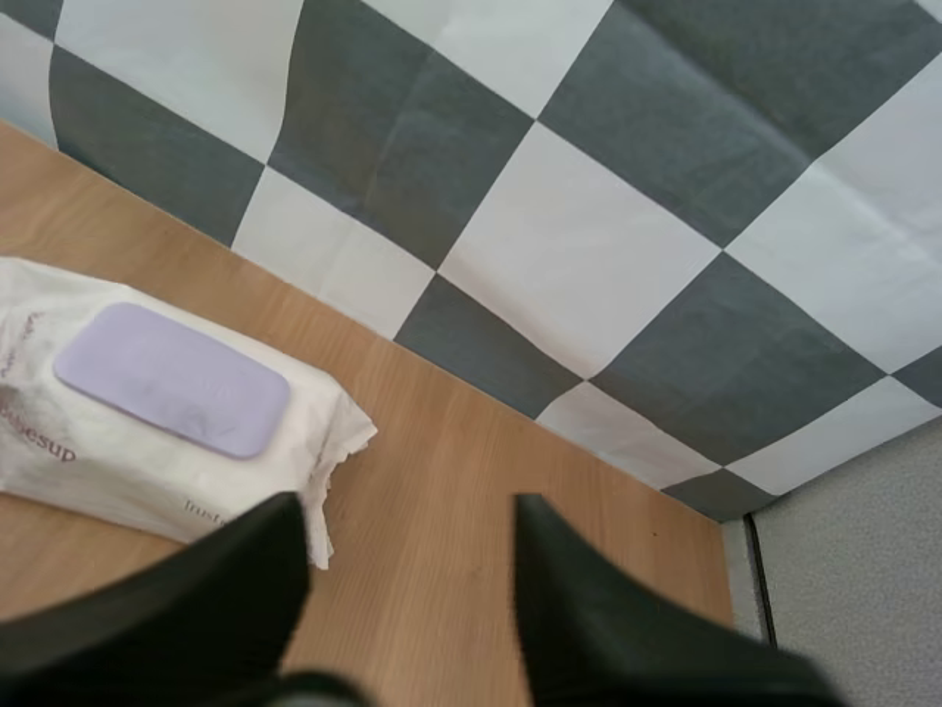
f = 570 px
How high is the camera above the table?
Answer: 0.365 m
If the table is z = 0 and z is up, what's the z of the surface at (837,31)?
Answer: 0.360 m
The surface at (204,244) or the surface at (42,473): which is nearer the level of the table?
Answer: the surface at (204,244)
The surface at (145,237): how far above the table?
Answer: 0.000 m
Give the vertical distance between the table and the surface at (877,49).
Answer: 0.365 m
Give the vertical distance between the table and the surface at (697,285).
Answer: 0.204 m
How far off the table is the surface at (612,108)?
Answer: 0.263 m
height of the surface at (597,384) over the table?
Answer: 0.083 m
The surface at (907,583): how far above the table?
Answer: 0.158 m
